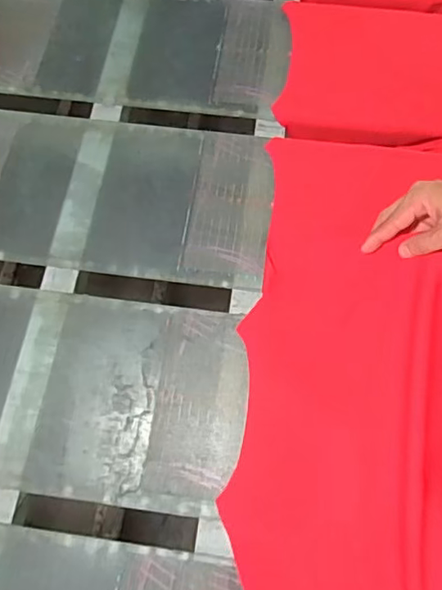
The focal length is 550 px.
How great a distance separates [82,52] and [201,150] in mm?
225

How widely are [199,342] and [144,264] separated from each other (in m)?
0.113

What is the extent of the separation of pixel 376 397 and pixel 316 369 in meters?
0.068

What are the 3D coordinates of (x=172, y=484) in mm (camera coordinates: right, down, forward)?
(-47, 180, 596)

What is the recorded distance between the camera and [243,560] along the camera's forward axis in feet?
1.911

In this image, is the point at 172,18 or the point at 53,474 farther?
the point at 172,18

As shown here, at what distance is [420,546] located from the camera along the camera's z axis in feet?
1.888

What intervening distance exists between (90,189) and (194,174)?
131 millimetres

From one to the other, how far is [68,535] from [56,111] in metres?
0.509

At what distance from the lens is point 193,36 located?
2.397ft

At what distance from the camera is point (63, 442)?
61.4cm

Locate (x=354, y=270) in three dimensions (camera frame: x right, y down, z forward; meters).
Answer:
(0.150, -0.030, 0.621)

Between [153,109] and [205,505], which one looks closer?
[205,505]

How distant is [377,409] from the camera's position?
24.20 inches

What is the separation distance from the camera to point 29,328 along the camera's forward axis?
25.48 inches

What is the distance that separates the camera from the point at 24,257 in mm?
672

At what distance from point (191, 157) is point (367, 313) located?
284 mm

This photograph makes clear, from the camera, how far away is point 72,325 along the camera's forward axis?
641 millimetres

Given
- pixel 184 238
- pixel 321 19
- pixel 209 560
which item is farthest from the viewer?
pixel 321 19

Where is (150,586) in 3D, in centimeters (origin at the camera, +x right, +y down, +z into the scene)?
(-6.4, 26.2, 57.9)

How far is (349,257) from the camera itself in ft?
2.038

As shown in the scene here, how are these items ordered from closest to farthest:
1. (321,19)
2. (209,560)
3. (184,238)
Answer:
1. (209,560)
2. (184,238)
3. (321,19)

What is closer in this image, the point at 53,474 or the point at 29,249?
the point at 53,474
